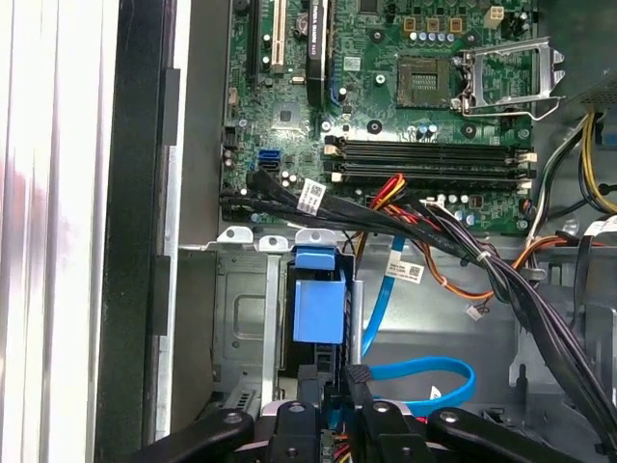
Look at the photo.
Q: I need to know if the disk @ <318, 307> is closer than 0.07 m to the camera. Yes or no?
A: No.
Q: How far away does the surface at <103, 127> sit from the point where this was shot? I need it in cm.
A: Approx. 33.1 cm.
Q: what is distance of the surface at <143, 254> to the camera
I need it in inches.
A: Approx. 5.8 in.
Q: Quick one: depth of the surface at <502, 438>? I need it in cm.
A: Approx. 9.8 cm.
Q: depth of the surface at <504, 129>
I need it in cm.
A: Approx. 29.9 cm.
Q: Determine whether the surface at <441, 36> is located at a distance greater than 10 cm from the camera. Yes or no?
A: Yes.
